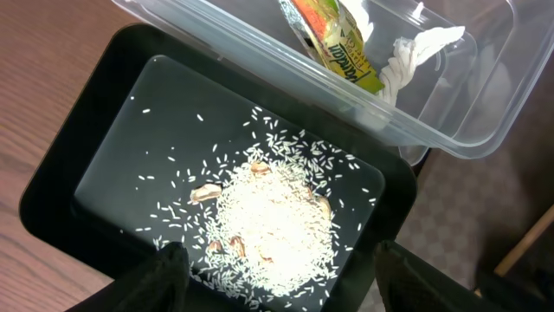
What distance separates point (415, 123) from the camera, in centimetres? 15.9 centimetres
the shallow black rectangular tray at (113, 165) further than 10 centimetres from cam yep
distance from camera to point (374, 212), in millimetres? 257 millimetres
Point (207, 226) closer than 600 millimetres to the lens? yep
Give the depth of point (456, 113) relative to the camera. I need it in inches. 9.7 inches
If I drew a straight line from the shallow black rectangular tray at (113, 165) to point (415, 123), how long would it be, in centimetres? 25.0 centimetres
